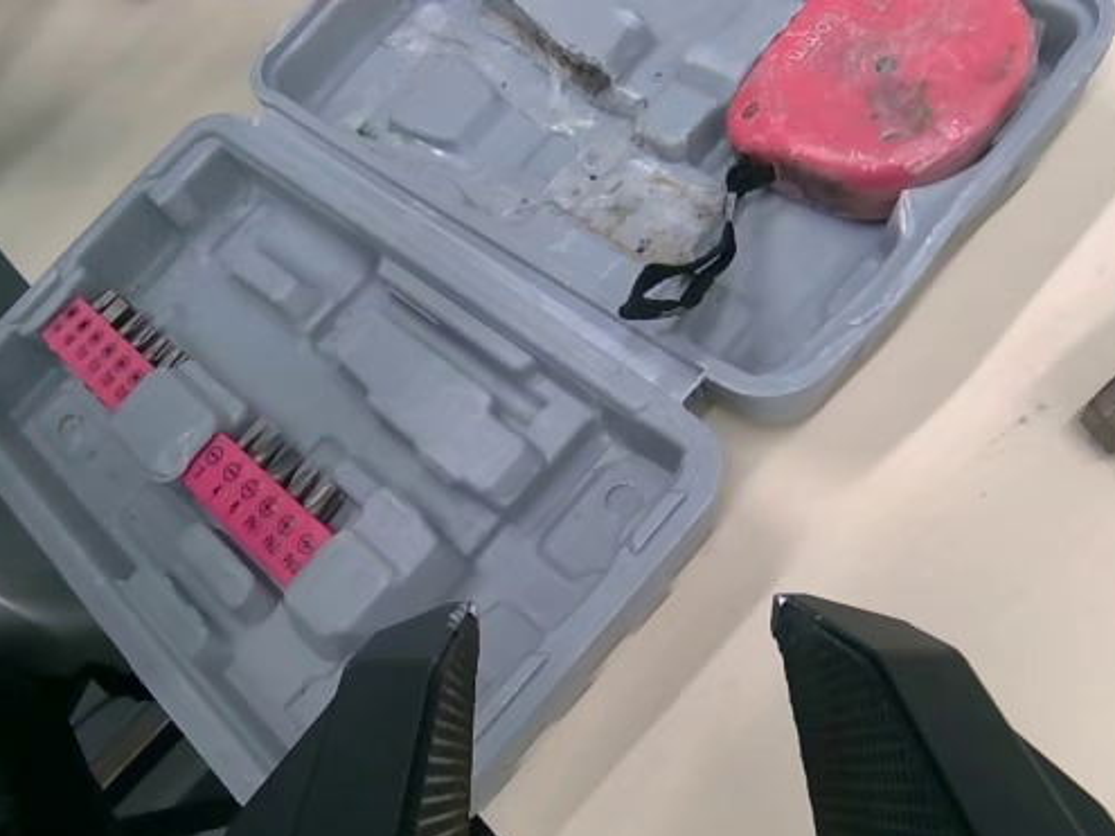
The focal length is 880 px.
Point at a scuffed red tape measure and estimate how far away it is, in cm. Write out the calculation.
Position in the image: (875, 100)
Edges: (730, 109), (1014, 109)
Size in the image = 1014 − 730 = 284 px
Physical size ≈ 6.1 cm
Depth = focal length × physical size ÷ size in the image = 880 × 6.1 ÷ 284 = 18.9 cm
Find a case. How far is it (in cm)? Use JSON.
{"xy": [388, 269], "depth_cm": 22.4}
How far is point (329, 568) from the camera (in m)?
0.194
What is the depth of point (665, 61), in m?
0.229
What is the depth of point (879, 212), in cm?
19.7
